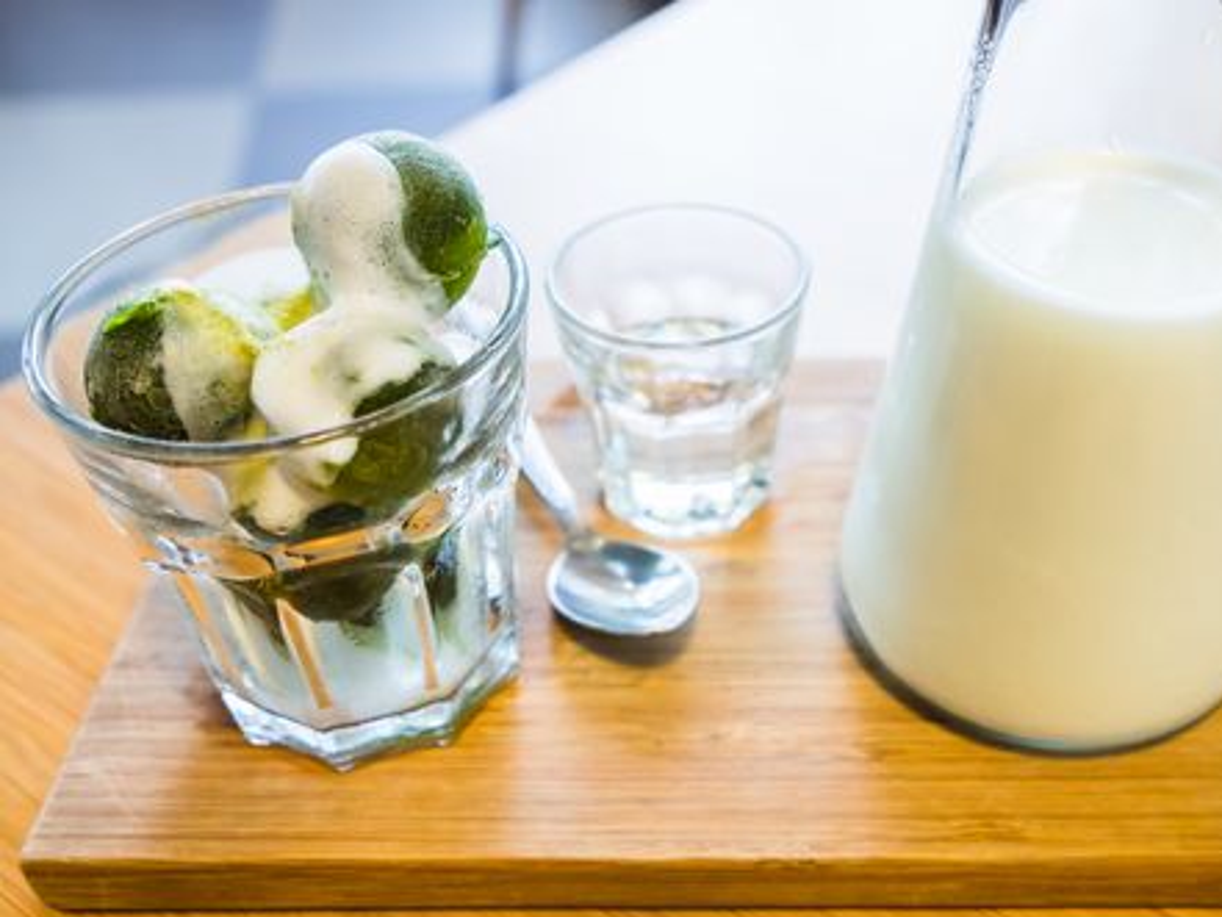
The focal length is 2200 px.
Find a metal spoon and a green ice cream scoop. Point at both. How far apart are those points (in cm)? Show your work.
Metal spoon: at (608, 563), depth ≈ 46.5 cm
Green ice cream scoop: at (392, 231), depth ≈ 37.9 cm
Difference in the image plane ≈ 6.9 cm
Depth difference = 46.5 - 37.9 = 8.6 cm
Total distance = sqrt(difference in the image plane^2 + depth difference^2) = sqrt(6.9^2 + 8.6^2) = 11.0 cm
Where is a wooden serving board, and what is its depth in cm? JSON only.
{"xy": [732, 763], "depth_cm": 42.2}
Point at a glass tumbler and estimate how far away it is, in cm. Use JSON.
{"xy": [358, 558], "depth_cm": 40.2}
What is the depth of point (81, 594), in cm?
47.8
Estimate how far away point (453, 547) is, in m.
0.421
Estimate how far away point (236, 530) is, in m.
0.391
